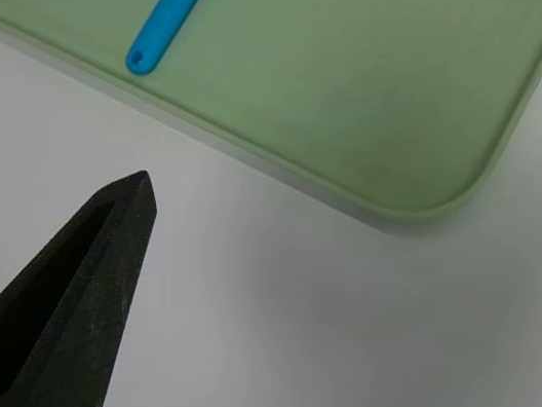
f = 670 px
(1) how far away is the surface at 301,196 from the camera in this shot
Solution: Around 10.9 in
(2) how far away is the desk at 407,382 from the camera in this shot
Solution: Around 9.6 in
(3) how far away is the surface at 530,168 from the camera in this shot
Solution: Around 10.0 in
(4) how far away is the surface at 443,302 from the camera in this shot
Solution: Around 9.8 in
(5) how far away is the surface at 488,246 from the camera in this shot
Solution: Around 9.8 in
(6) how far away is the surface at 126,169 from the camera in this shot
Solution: Around 11.9 in
